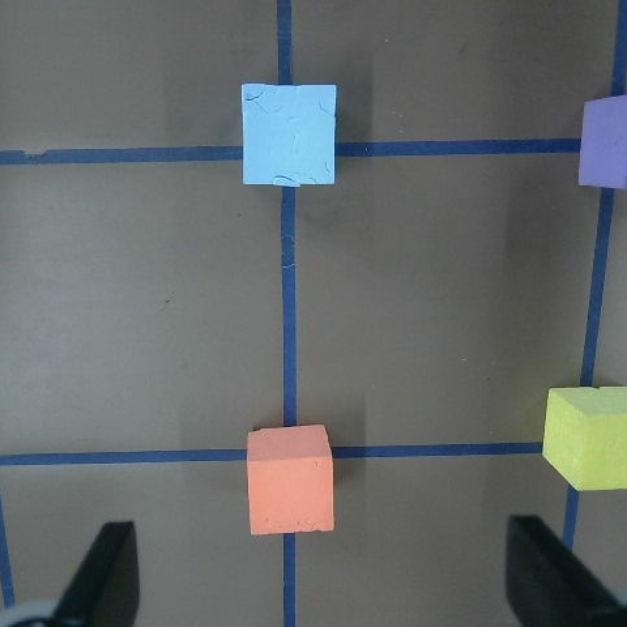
- How big a vertical shift, in the gripper frame, aims the gripper at the block at (286, 118) (cm)? Format: JSON Use signs: + is up.
- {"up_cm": 15.4}
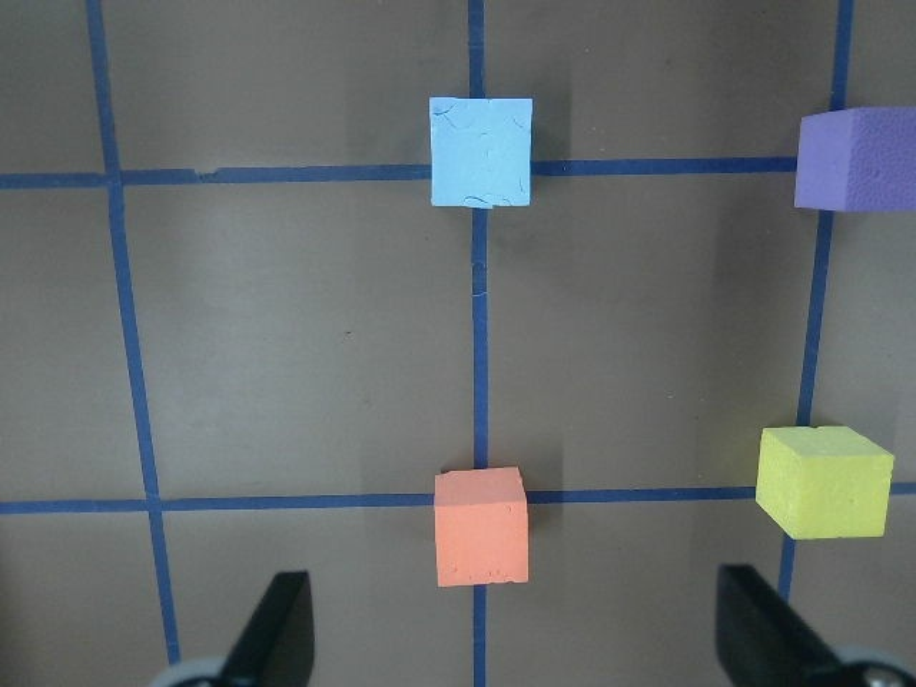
- How big a vertical shift, in the gripper frame, aims the gripper at the block at (481, 136) (cm)? Format: JSON Use signs: + is up.
- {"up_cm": 15.1}
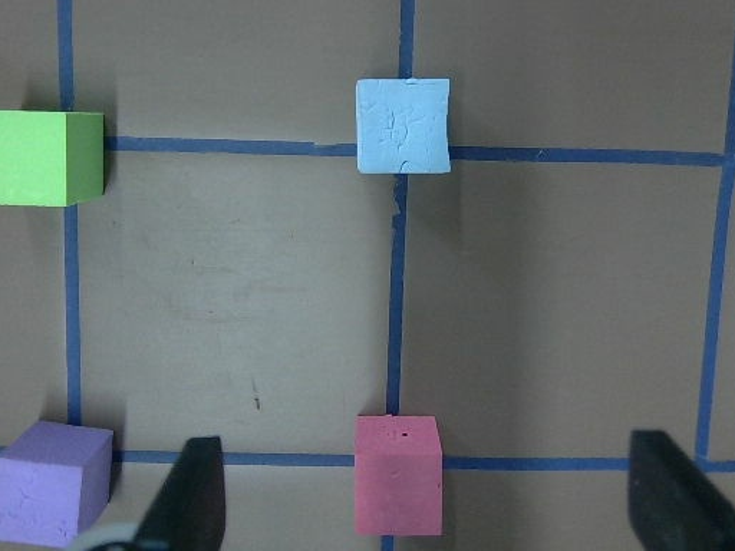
- How big a vertical shift, in the gripper frame, aims the gripper at the block at (32, 157) (cm)? Format: JSON Positive means up.
- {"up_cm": 6.1}
